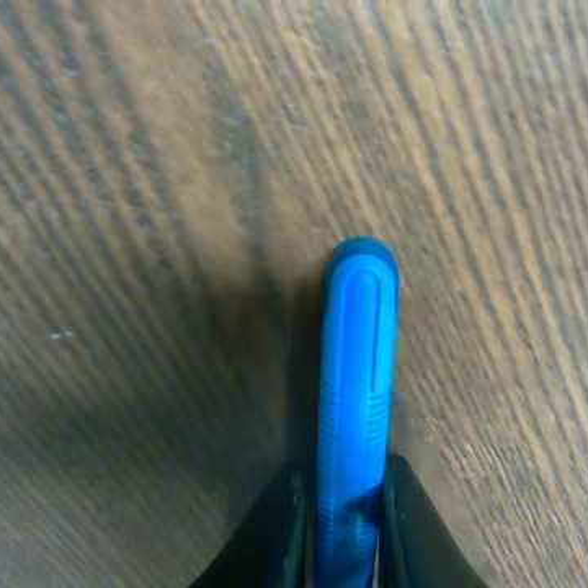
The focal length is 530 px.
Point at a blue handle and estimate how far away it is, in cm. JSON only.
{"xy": [360, 324], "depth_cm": 7.4}
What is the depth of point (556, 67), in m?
0.069
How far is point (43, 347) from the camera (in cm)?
9.1
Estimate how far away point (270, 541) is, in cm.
6.7
